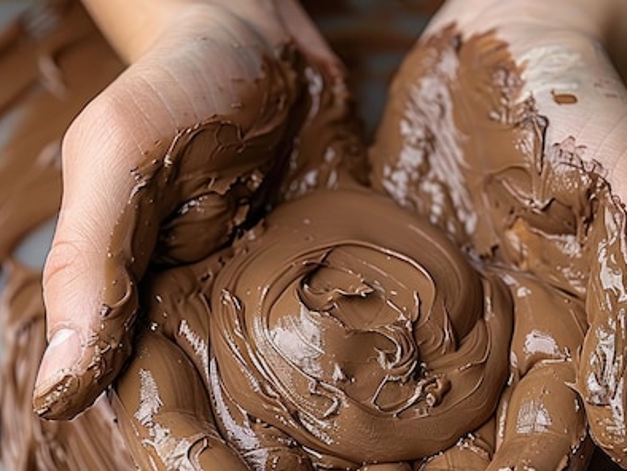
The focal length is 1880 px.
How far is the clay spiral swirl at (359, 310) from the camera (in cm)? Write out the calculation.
Edge pixels: (209, 326), (512, 326)
Real span ≈ 7.4 cm
Span in the image = 512 - 209 = 303 px
Depth = focal length × real span / span in the image = 1880 × 7.4 / 303 = 45.9 cm
